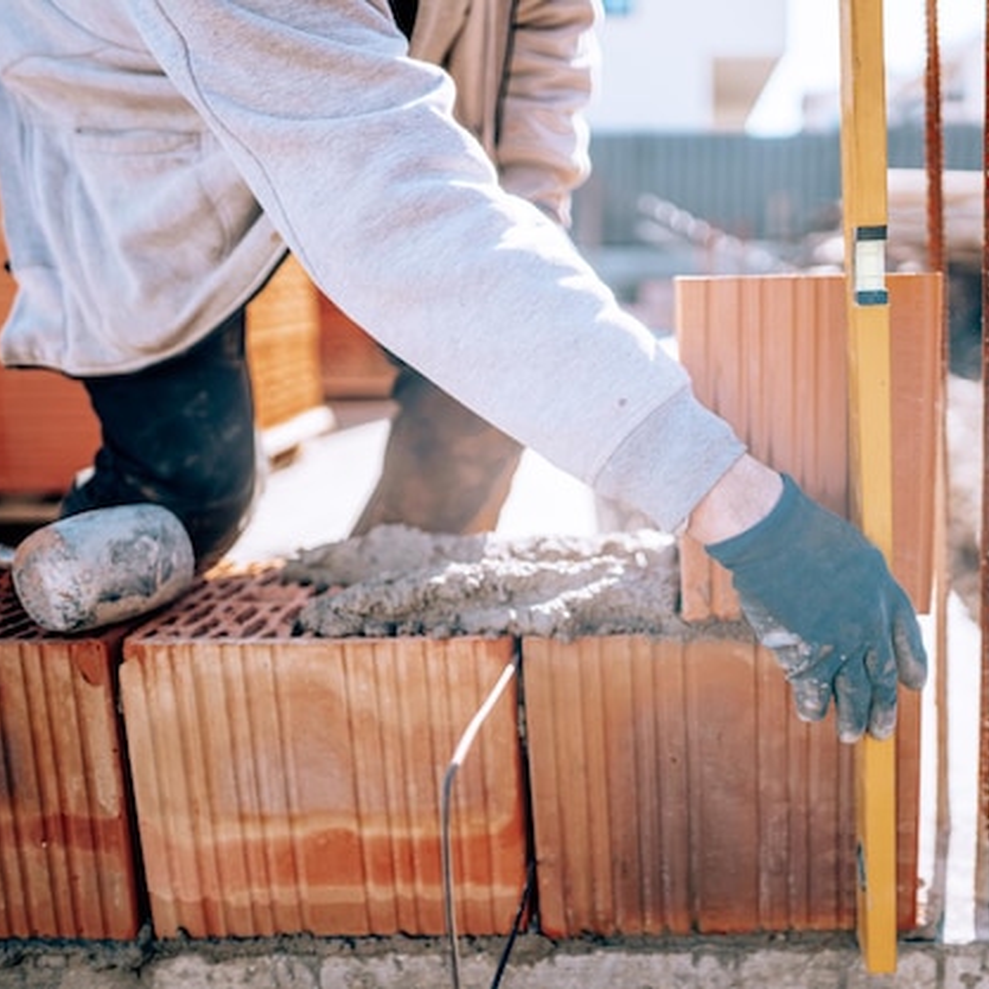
Q1. Is point (67, 679) at less than 230 centimetres from the camera?
A1. Yes.

Q2. Is point (171, 674) at less than 50 centimetres from the camera?
A2. No.

Q3. Is the dark work trousers at pixel (219, 451) at less than 300 centimetres from the camera?
A3. Yes.

Q4. Is the hollow brick block at pixel (316, 774) at less than 150 centimetres from the camera?
A4. Yes.

Q5. Is the blue work glove at pixel (826, 613) at less than 40 centimetres from the camera?
A5. No.

Q6. Is point (473, 641) at less than 150 centimetres from the camera?
A6. Yes.

